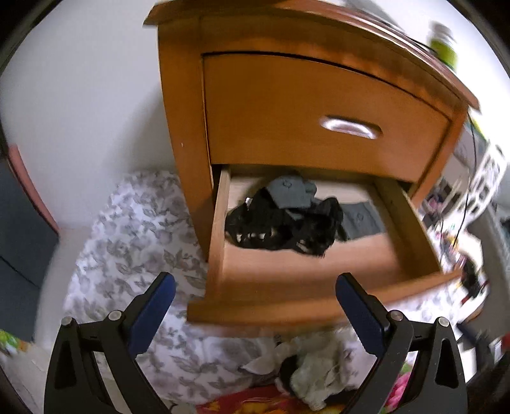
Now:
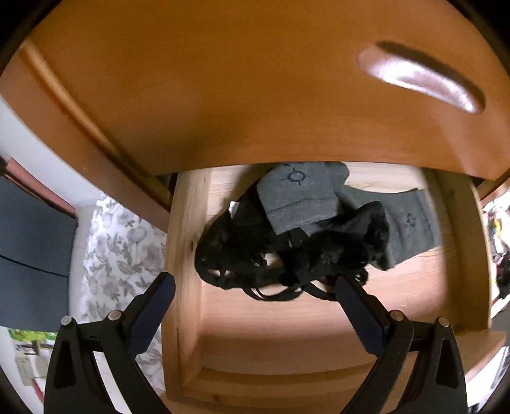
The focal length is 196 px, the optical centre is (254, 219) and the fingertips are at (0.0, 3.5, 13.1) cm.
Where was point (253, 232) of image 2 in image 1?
[262, 212]
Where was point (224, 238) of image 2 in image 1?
[241, 219]
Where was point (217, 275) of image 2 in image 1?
[237, 238]
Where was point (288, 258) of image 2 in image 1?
[283, 230]
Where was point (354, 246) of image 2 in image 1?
[324, 219]
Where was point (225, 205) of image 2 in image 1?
[240, 202]
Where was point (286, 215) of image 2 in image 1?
[282, 201]
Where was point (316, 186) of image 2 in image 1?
[298, 190]
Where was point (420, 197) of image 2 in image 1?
[367, 206]
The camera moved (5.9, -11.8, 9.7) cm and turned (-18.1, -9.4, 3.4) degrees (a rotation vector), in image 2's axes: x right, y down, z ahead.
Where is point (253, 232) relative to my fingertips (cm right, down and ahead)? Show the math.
Match in image 1: (262, 212)
Lens distortion: small
With the camera's turn undone = (262, 212) rotated by (18.1, 9.4, -3.4) degrees = (294, 145)
Parallax in y = 145 − 232 = -87 px
Pixels from centre = 145 − 219 = -74 px
Depth = (focal length × move down − pixels from centre × move ahead) ÷ parallax = (196 × (-11.8) − (-74) × 9.7) ÷ (-87) = (-2312.8 − (-717.8)) ÷ (-87) = -1595 ÷ (-87) = 18.3 cm
Right of the camera = (x − centre x) × depth ÷ focal length = (253 − 254) × 18.3 ÷ 196 = -0.1 cm
Down from the camera = (y − centre y) × depth ÷ focal length = (232 − 219) × 18.3 ÷ 196 = 1.2 cm
Offset = (right, down, depth) − fingertips = (-0.1, 1.2, 18.3) − (0.0, 3.5, 13.1) = (-0.1, -2.3, 5.2) cm
Would closing now pinch that exact spot? no
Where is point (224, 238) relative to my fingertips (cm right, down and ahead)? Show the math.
Match in image 1: (241, 219)
Lens distortion: small
With the camera's turn undone = (241, 219) rotated by (18.1, 9.4, -3.4) degrees = (272, 155)
Parallax in y = 155 − 238 = -83 px
Pixels from centre = 155 − 219 = -64 px
Depth = (focal length × move down − pixels from centre × move ahead) ÷ parallax = (196 × (-11.8) − (-64) × 9.7) ÷ (-83) = (-2312.8 − (-620.8)) ÷ (-83) = -1692 ÷ (-83) = 20.4 cm
Right of the camera = (x − centre x) × depth ÷ focal length = (224 − 254) × 20.4 ÷ 196 = -3.1 cm
Down from the camera = (y − centre y) × depth ÷ focal length = (238 − 219) × 20.4 ÷ 196 = 2.0 cm
Offset = (right, down, depth) − fingertips = (-3.1, 2.0, 20.4) − (0.0, 3.5, 13.1) = (-3.1, -1.5, 7.3) cm
Would closing now pinch that exact spot? no
